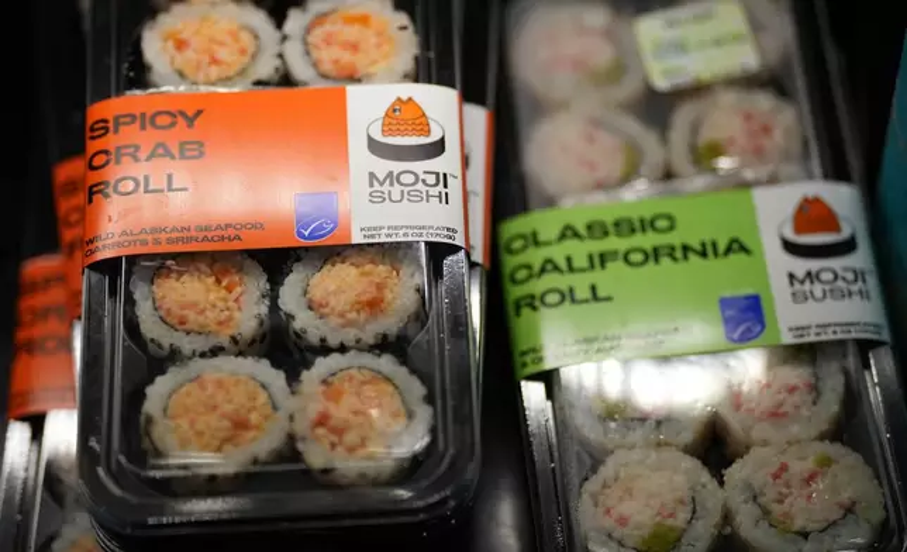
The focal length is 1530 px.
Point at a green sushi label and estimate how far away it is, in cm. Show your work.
Pixel: (690, 275)
Edges: (504, 292), (871, 258)
Apparent span = sqrt((871 - 504)^2 + (292 - 258)^2) = 369 px
Physical span ≈ 9.2 cm
Distance = focal length * physical span / apparent span = 1530 * 9.2 / 369 = 38.1 cm
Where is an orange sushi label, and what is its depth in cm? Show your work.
Pixel: (273, 169)
Edges: (85, 180), (462, 161)
Apparent span = sqrt((462 - 85)^2 + (180 - 161)^2) = 377 px
Physical span ≈ 8.9 cm
Distance = focal length * physical span / apparent span = 1530 * 8.9 / 377 = 36.1 cm
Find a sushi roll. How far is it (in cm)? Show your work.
Pixel: (640, 404)
Edges: (562, 400), (711, 409)
Apparent span = sqrt((711 - 562)^2 + (409 - 400)^2) = 149 px
Physical span ≈ 3.7 cm
Distance = focal length * physical span / apparent span = 1530 * 3.7 / 149 = 38.0 cm
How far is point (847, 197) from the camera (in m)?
0.391
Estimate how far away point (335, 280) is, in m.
0.363
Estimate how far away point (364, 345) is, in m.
0.361
